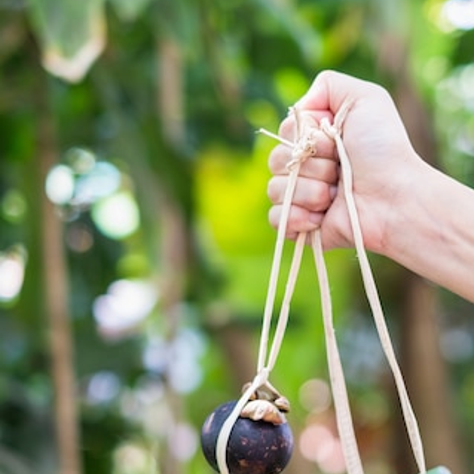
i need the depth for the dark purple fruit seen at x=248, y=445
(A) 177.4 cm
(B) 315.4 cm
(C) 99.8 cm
C
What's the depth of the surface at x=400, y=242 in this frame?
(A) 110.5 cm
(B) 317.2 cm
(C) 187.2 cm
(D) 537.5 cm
A
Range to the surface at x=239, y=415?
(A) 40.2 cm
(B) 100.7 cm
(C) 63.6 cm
B
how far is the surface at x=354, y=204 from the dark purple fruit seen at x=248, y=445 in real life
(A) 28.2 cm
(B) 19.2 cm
B
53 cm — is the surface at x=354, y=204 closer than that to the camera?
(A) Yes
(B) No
B
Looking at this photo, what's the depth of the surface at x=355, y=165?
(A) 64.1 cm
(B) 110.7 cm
B
